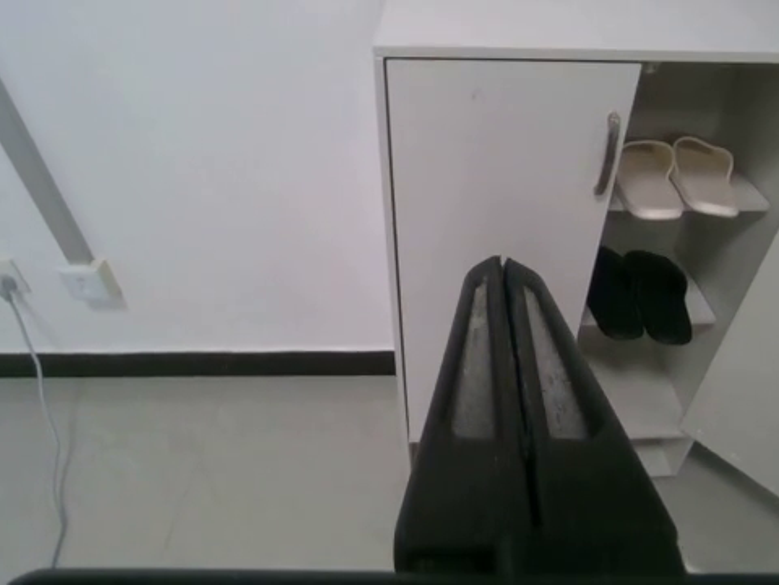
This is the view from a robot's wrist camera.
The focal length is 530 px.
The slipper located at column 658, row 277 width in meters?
0.080
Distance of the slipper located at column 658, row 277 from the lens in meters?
0.826
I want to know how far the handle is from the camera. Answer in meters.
0.499
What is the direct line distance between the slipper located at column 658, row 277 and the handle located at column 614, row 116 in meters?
0.391
